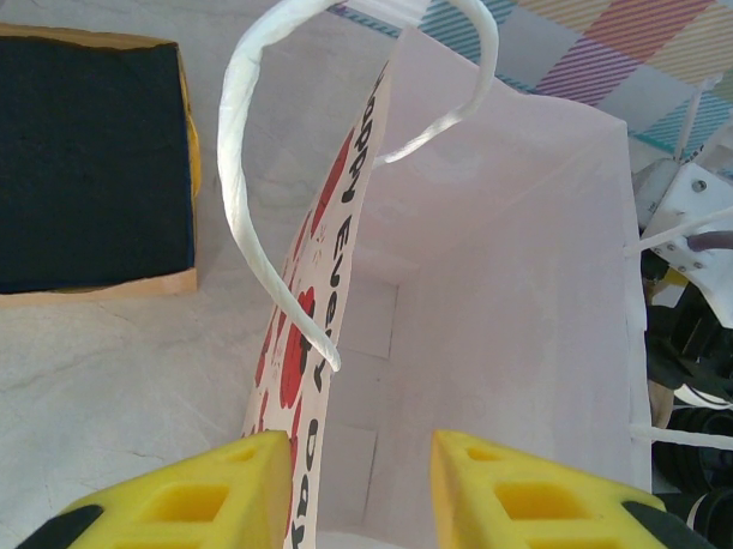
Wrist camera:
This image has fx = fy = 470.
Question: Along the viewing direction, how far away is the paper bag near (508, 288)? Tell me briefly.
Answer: Looks like 267 millimetres.

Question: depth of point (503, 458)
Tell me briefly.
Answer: That's 76 millimetres.

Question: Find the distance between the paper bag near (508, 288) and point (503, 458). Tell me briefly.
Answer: My estimate is 200 millimetres.

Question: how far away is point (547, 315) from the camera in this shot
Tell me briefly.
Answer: That's 229 millimetres.

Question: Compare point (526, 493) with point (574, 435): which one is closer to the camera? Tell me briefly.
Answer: Going with point (526, 493).

